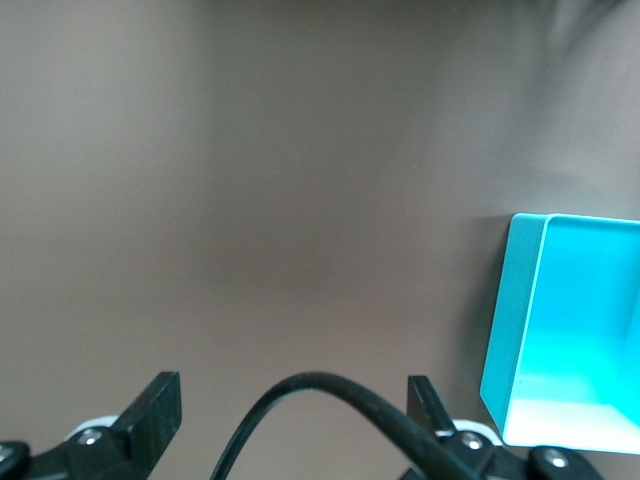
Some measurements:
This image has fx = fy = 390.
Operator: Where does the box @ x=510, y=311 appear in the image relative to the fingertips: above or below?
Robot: above
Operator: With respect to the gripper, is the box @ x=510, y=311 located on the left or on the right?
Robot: right
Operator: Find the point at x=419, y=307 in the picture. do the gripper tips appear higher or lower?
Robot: lower
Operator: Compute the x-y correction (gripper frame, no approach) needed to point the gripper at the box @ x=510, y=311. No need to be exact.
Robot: right 25 centimeters; down 7 centimeters
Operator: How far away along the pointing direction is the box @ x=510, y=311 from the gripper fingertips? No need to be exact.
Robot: 32 centimeters
